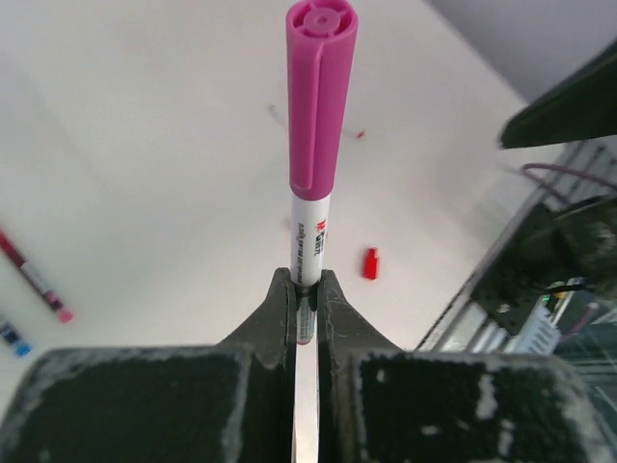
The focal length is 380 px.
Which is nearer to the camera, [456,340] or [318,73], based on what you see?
[318,73]

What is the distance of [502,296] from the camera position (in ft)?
1.451

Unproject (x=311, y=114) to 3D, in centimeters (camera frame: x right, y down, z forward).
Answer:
(0.0, -2.1, 6.8)

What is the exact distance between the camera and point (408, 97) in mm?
523

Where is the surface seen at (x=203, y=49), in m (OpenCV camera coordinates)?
(-0.128, -0.217, 0.444)

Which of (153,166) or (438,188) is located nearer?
(153,166)

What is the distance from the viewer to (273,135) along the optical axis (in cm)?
43.2

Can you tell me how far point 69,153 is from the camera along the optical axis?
0.354 m

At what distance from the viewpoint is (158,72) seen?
1.359ft

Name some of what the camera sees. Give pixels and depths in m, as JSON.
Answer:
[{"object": "magenta cap", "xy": [319, 96], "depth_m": 0.065}, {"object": "magenta pen", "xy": [308, 236], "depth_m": 0.101}]

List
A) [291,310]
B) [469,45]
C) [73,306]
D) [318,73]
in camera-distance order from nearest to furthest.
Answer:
[318,73] < [291,310] < [73,306] < [469,45]

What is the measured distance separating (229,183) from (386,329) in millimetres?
224

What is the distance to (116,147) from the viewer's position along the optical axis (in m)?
0.370

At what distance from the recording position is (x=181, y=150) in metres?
0.391

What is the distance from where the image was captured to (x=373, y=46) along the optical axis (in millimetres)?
537

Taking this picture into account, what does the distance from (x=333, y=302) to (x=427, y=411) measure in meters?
0.076

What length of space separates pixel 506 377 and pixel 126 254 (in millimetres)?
358

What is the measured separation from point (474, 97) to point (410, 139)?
160 millimetres
